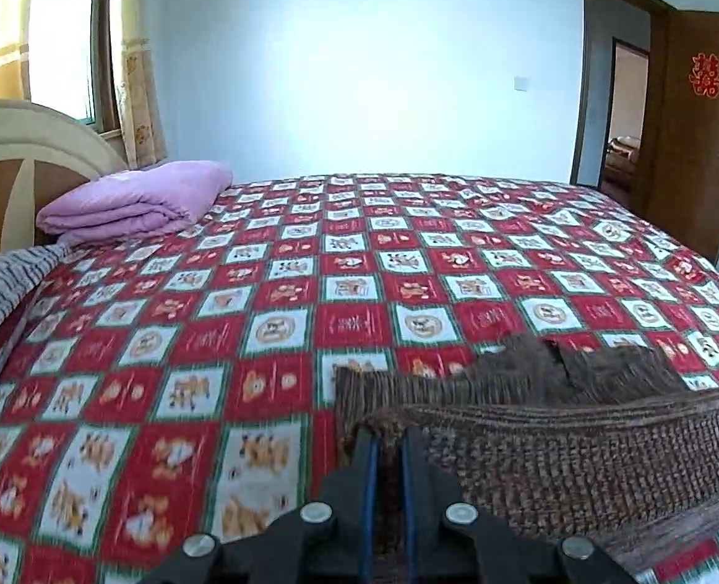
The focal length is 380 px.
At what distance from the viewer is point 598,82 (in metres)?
3.160

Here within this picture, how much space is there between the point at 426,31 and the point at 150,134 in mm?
1515

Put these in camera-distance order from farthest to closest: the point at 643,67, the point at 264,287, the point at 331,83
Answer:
the point at 643,67, the point at 331,83, the point at 264,287

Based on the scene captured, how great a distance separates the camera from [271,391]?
393 mm

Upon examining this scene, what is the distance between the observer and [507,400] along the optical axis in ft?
1.170

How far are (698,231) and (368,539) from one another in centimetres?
284.5

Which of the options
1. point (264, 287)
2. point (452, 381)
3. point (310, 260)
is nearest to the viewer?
point (452, 381)

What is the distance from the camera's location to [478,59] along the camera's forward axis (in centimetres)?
183.4

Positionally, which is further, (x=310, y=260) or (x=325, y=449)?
(x=310, y=260)

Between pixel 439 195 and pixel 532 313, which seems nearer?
pixel 532 313

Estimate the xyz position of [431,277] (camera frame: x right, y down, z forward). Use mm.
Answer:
(117, -25, 614)

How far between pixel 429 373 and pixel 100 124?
1.726 m

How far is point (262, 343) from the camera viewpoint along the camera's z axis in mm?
460

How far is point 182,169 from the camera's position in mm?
1030

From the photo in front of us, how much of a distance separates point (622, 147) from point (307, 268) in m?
4.603

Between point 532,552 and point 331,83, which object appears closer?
point 532,552

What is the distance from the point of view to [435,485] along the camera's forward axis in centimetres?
8.1

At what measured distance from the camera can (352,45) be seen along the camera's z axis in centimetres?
176.1

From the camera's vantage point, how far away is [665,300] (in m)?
0.538

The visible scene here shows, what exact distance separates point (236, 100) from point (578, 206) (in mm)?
1745

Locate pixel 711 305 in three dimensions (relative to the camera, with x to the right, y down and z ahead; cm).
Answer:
(72.1, -0.6, 52.9)

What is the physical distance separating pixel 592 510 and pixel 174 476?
0.335 m

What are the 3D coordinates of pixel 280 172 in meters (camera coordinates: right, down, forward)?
(-0.444, -0.678, 2.029)
